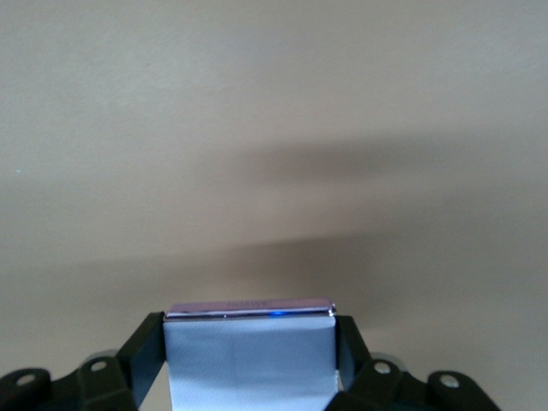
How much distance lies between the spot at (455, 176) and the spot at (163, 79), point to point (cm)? 24.2
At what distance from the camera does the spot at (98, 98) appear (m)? 0.244
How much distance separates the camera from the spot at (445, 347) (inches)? 12.4
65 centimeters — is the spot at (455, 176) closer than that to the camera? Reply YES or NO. YES.
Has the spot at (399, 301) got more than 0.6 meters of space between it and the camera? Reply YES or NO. NO.
